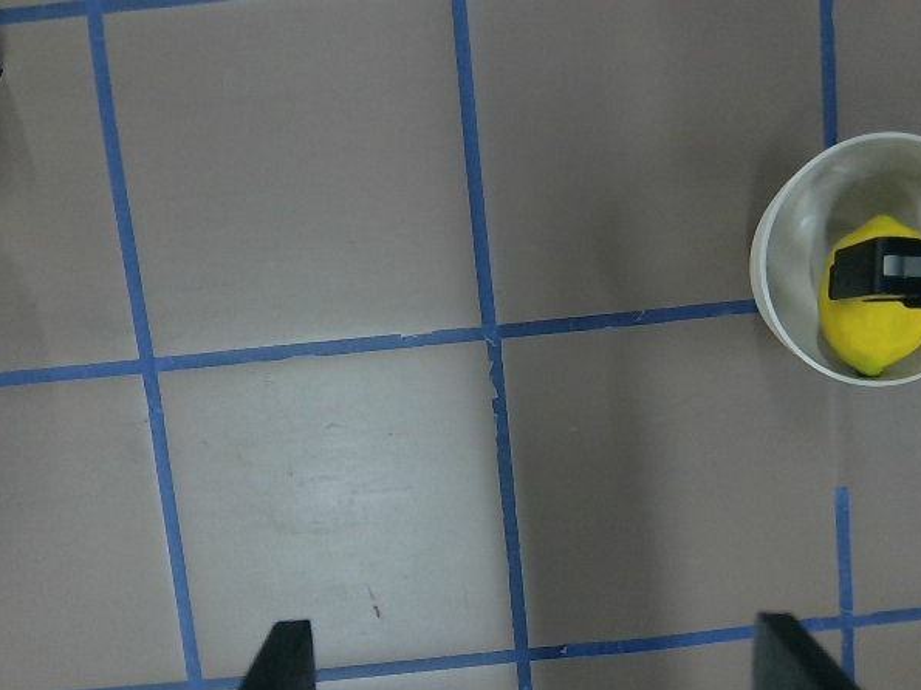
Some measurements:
20 cm forward along the gripper axis — would that still leave it short of the lemon? Answer yes or no.
Yes

The lemon sits on which side of the fingers, left or right?
Right

